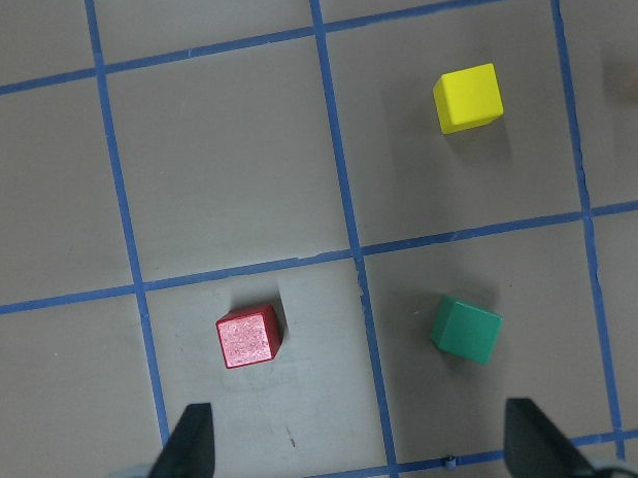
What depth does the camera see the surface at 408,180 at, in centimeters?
Approx. 50.5 cm.
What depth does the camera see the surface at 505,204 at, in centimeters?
Approx. 50.2 cm.
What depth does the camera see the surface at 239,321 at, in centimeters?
Approx. 46.8 cm.
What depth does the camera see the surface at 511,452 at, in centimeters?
Approx. 14.0 cm.
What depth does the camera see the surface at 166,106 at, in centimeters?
Approx. 51.3 cm.
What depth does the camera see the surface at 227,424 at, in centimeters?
Approx. 52.4 cm.
